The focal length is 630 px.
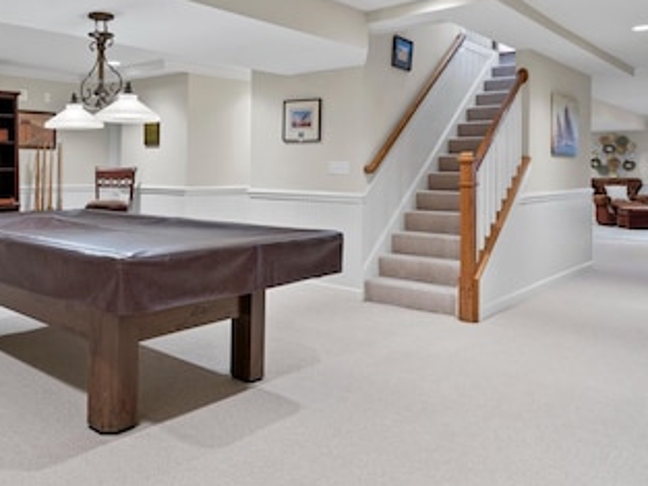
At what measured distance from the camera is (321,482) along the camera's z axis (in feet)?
7.49

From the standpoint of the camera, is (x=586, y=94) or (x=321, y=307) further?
(x=586, y=94)

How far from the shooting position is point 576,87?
7564 millimetres

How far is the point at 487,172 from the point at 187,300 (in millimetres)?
3528

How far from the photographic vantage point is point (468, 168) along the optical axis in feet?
16.1

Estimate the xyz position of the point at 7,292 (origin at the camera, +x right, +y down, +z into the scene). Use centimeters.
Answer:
(-172, 27, 318)

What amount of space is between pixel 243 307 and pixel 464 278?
7.21ft

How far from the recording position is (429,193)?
632 cm

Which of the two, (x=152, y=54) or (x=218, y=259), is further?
(x=152, y=54)

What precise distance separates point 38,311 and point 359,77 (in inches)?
139

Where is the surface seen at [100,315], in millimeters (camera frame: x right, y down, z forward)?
(-959, 309, 2566)

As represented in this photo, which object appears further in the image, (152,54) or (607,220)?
(607,220)

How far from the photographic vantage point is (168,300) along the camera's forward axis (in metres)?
2.36

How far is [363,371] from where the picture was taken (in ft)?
11.8

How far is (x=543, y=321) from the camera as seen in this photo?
5018mm

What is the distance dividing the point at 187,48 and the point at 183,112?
7.49 feet

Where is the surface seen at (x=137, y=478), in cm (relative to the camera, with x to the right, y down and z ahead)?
(-68, 85, 221)

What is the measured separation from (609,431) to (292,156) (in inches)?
149

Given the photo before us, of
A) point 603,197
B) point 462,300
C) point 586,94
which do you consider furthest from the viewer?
point 603,197

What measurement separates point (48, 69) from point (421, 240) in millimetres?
4716

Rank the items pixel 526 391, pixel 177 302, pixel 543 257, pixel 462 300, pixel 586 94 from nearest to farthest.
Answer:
pixel 177 302 → pixel 526 391 → pixel 462 300 → pixel 543 257 → pixel 586 94

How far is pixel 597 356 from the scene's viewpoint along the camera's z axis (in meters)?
4.10

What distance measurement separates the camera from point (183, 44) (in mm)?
4815
